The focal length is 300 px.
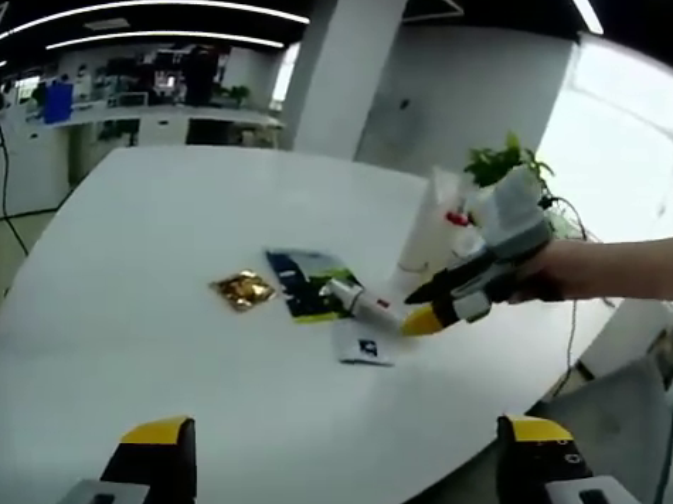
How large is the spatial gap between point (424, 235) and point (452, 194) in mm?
73

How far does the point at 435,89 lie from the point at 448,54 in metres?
0.478

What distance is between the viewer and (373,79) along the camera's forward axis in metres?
2.692

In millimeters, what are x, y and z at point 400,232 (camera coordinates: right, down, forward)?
(142, -44, 663)

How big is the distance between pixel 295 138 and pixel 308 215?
7.824 ft

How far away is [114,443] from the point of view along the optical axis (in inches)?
5.54

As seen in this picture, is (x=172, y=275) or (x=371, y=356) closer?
(x=371, y=356)

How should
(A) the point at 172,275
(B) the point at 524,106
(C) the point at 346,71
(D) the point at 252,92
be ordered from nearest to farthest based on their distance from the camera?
(A) the point at 172,275 → (B) the point at 524,106 → (C) the point at 346,71 → (D) the point at 252,92

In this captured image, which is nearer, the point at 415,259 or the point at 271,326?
the point at 271,326

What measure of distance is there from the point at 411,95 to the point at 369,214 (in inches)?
117.29

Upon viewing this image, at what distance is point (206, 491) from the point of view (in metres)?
0.139

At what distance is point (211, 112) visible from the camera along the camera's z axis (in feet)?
7.885

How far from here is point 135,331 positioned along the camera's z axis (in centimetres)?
24.1

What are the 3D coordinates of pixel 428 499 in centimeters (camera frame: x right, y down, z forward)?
(7.5, 19.3, 17.0)

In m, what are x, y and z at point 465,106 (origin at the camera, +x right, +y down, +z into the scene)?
(1.242, -1.474, 2.520)

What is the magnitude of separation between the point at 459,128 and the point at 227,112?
2.231 metres

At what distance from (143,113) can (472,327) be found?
2572 millimetres

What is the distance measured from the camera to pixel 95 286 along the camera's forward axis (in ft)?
0.889

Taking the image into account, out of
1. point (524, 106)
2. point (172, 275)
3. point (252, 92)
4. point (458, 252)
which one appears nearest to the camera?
point (172, 275)

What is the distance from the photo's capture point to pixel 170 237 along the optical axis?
15.99 inches

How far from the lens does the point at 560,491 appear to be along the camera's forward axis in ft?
0.141

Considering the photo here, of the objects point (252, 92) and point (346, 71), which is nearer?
point (346, 71)

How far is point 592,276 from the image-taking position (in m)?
0.201
